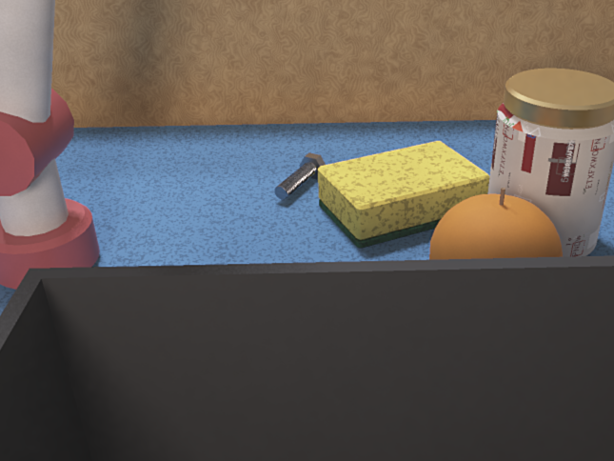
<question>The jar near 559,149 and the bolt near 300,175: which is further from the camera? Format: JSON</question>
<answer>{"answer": "bolt"}</answer>
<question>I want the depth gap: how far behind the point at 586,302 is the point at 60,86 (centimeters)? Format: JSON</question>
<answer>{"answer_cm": 46.5}</answer>
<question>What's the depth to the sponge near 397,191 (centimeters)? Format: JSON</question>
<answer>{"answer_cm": 49.0}</answer>
